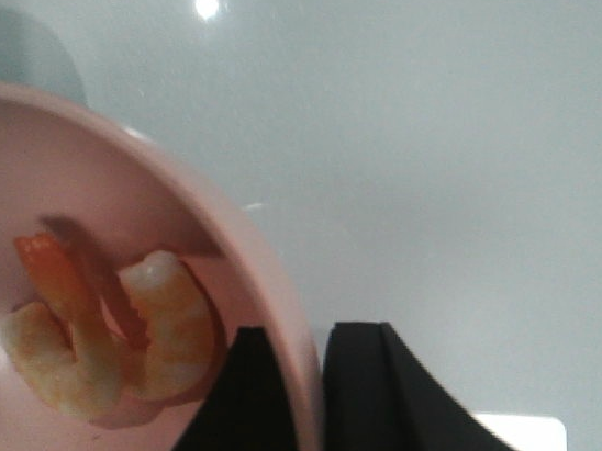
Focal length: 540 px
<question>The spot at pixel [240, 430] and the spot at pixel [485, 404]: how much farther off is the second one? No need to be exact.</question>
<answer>5 in.</answer>
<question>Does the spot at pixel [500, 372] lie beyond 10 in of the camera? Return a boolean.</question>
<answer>False</answer>
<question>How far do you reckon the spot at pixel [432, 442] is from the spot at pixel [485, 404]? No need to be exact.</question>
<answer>6 in.</answer>
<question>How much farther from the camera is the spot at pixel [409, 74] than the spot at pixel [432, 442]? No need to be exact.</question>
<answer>6 in.</answer>
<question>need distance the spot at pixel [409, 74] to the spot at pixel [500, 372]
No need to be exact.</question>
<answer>5 in.</answer>
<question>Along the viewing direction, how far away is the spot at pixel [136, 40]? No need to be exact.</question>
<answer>9 in.</answer>
